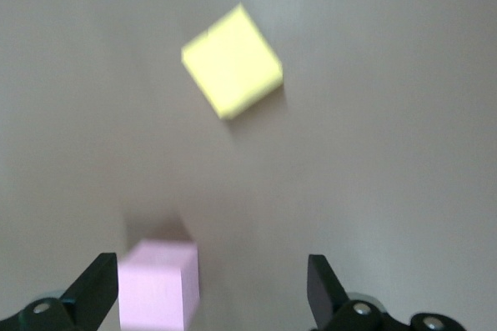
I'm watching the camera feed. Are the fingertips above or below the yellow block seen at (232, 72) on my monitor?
below
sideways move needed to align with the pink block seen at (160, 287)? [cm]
left by 5.6
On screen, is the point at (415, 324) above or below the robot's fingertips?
below
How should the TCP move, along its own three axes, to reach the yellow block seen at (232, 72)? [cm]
right by 1.0, up by 11.7, forward by 11.1
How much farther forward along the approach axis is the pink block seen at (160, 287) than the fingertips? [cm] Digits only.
12.4
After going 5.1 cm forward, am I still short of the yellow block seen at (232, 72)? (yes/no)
yes
